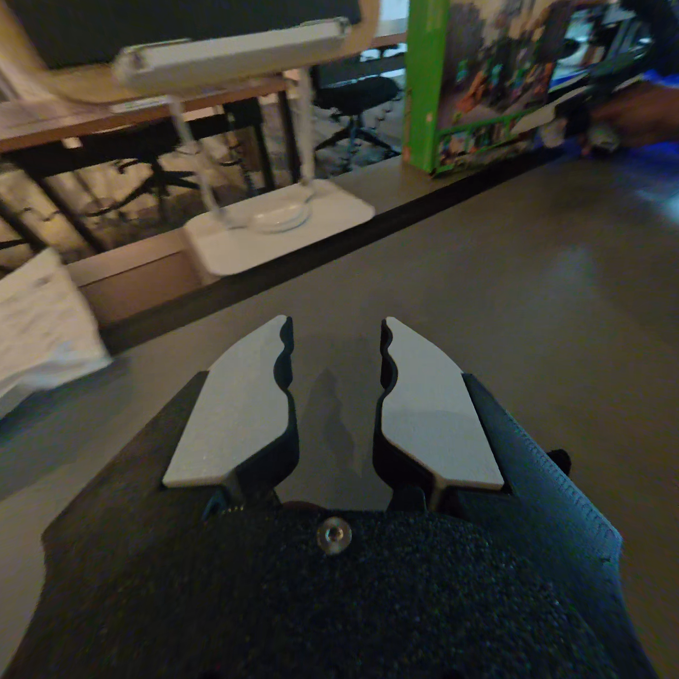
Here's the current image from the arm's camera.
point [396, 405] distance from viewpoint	0.080 meters.
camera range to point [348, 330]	0.254 meters.
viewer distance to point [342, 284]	0.295 meters.
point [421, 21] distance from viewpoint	0.344 meters.
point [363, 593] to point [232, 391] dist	0.059 meters.
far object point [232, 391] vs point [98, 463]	Point [98, 463].
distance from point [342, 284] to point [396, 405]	0.228 meters.
